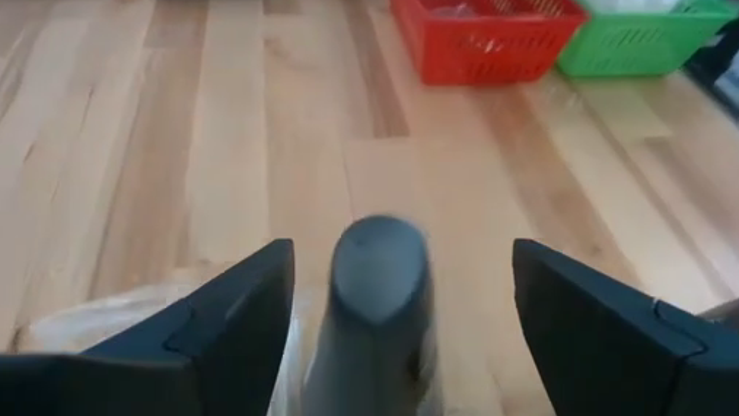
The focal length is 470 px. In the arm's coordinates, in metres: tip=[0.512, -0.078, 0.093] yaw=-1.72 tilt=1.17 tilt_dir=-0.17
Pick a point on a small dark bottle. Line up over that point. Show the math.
Small dark bottle: pixel (379, 305)
Where the gripper would land: (411, 260)
Offset right in the image ≈ -0.008 m
Offset up in the image ≈ -0.017 m
Image right, in the arm's axes = (cos(yaw), sin(yaw)) = (cos(-1.72), sin(-1.72)) = (-0.149, -0.989)
Image up, in the arm's axes = (-sin(yaw), cos(yaw)) = (0.989, -0.149)
Move = offset right * image right + offset up * image up = -0.008 * (-0.149, -0.989) + (-0.017) * (0.989, -0.149) = (-0.016, 0.010) m
Goal = tip + move = (0.512, -0.078) + (-0.016, 0.010) = (0.496, -0.068) m
Length of the move = sqrt((-0.016)^2 + 0.010^2) = 0.019 m
Lined up before the move (within 0.02 m)? 0.019 < 0.02, so yes
